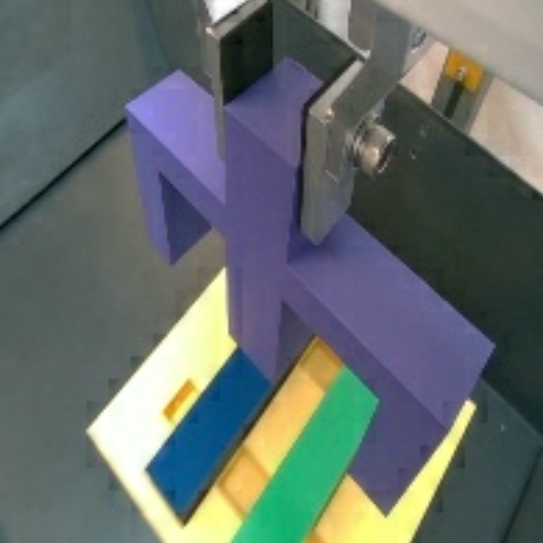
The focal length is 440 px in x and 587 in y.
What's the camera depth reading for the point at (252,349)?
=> 203 mm
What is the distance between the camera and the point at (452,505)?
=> 394 mm
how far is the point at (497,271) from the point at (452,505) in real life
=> 163 mm
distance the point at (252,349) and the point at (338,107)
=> 113 mm
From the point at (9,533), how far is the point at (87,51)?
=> 402 mm
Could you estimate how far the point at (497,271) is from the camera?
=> 395 mm
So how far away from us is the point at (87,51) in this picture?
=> 519 mm
